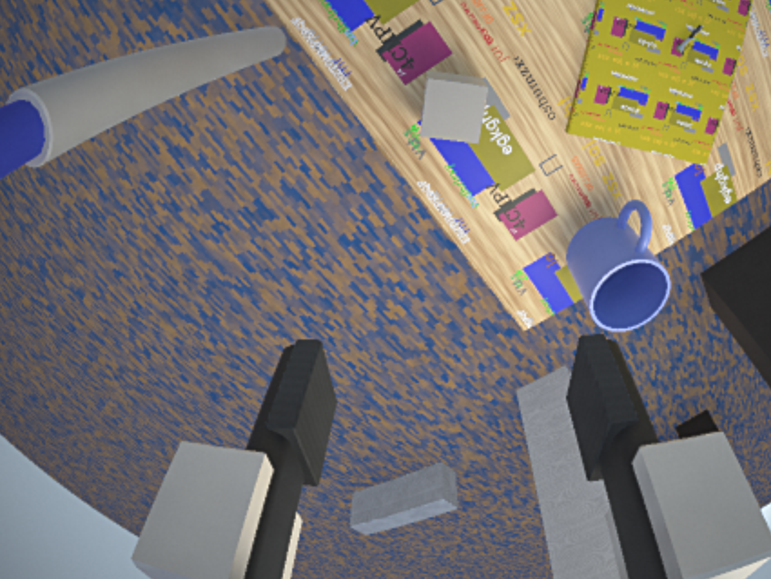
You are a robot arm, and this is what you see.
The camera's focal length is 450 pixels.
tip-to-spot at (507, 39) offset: right 1.9 inches, up 2.6 inches, forward 11.6 inches
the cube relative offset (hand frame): right 0.2 inches, up 0.6 inches, forward 9.8 inches
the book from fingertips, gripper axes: right 6.9 inches, up 3.8 inches, forward 11.4 inches
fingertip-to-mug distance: 14.6 inches
